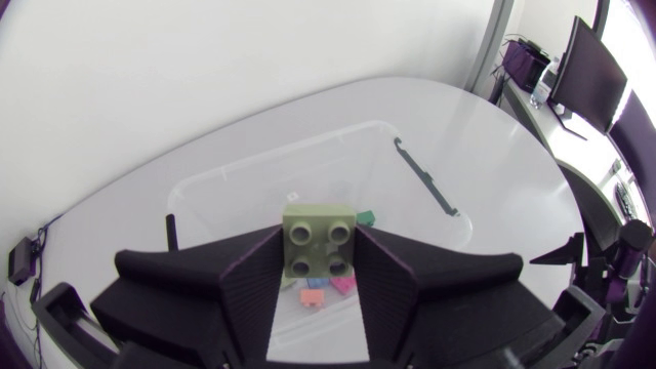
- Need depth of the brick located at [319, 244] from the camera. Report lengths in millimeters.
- It's about 95 millimeters away.
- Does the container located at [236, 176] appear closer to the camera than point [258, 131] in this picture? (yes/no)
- yes
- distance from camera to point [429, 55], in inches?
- Roughly 31.9 inches from the viewpoint.
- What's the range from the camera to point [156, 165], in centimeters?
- It's 46.7 centimeters away.
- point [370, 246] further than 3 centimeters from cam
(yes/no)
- yes
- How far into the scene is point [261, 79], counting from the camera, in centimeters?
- It's 52.4 centimeters away.
